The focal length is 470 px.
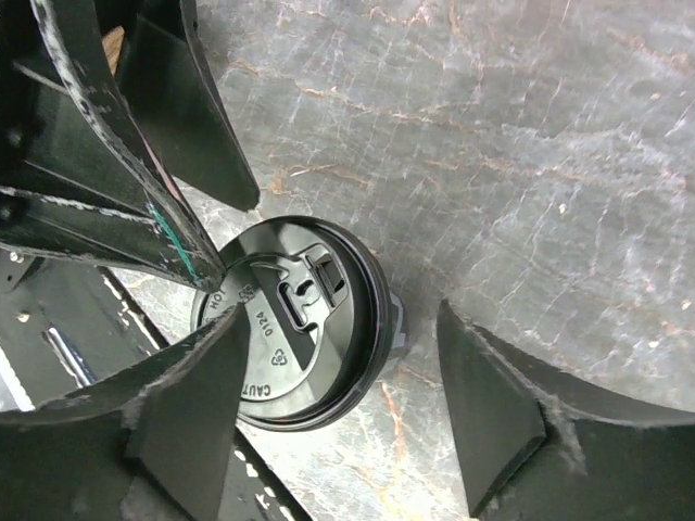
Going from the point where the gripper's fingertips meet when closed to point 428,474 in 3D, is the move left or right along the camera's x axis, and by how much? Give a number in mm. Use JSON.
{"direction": "right", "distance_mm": 45}

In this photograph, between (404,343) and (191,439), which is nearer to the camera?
(191,439)

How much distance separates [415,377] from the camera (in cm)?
26.3

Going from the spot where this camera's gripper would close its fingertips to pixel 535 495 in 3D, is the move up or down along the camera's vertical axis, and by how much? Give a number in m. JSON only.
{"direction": "down", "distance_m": 0.019}

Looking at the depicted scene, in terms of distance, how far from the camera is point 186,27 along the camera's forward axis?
18.4 centimetres

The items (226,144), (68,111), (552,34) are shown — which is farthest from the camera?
(552,34)

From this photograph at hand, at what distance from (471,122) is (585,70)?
0.066 metres

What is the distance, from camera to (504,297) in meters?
0.254

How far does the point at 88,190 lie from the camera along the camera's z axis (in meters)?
0.154

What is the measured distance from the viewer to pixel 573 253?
245 mm

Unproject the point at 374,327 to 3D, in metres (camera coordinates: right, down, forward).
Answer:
(0.010, 0.025, 0.177)

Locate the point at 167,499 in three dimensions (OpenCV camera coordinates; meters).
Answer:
(-0.032, 0.042, 0.082)

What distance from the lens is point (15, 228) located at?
0.156 metres

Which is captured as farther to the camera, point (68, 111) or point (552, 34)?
point (552, 34)

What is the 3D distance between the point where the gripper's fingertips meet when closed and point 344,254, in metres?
0.038

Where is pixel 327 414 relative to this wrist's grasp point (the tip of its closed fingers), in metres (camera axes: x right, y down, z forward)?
(-0.006, 0.040, 0.027)

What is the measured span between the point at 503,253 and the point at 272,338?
14.1 centimetres

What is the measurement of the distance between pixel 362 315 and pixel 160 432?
10.3 cm

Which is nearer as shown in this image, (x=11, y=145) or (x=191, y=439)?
(x=191, y=439)

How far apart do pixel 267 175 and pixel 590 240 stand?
0.207 meters

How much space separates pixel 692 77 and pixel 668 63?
0.014 metres

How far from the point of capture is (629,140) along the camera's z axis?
24.5 centimetres

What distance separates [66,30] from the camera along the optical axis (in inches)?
4.57

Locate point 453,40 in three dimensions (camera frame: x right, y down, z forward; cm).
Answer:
(6.7, -13.9, 29.5)

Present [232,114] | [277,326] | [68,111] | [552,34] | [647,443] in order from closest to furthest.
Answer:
[647,443], [68,111], [277,326], [552,34], [232,114]

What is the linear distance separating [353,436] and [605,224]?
18.0cm

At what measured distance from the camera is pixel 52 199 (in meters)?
0.151
